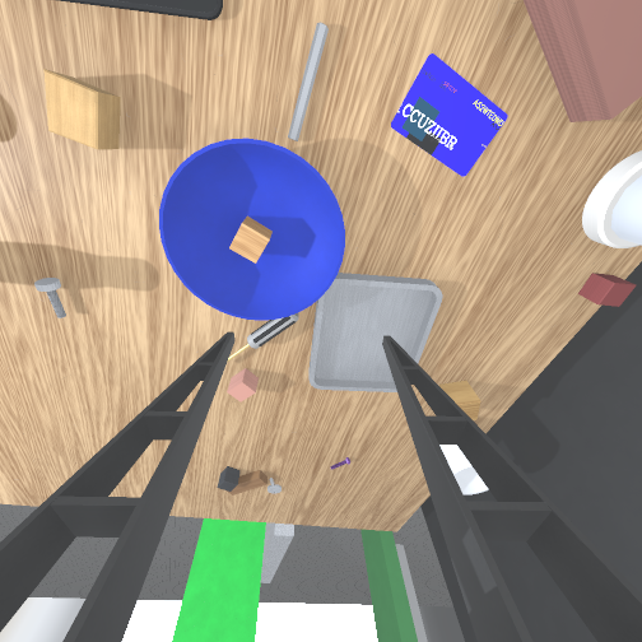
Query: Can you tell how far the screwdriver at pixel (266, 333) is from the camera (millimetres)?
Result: 316
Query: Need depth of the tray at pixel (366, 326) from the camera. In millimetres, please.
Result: 341
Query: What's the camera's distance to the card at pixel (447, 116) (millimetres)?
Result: 227
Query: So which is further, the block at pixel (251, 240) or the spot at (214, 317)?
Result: spot at (214, 317)
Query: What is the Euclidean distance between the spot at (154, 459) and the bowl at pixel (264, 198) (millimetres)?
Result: 467
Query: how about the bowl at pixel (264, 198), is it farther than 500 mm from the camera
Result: nope
